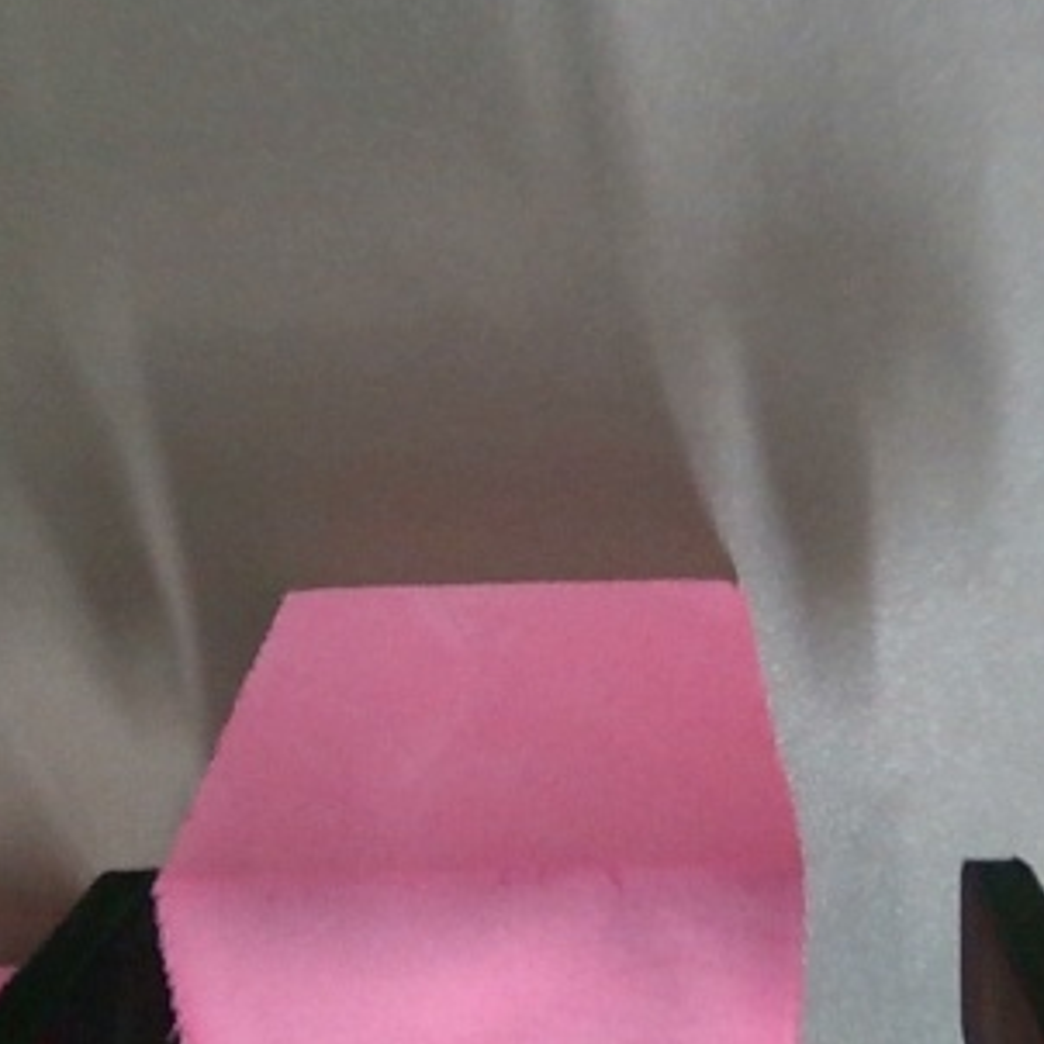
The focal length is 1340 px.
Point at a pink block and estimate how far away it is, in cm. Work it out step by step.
Location: (485, 879)
Opposite edges: (160, 900), (800, 900)
Size in pixels = 800 - 160 = 640 px
Physical size ≈ 5.6 cm
Distance from the camera = focal length * physical size / size in pixels = 1340 * 5.6 / 640 = 11.7 cm
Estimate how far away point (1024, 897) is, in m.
0.136
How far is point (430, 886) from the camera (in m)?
0.116
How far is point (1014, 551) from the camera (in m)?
0.179
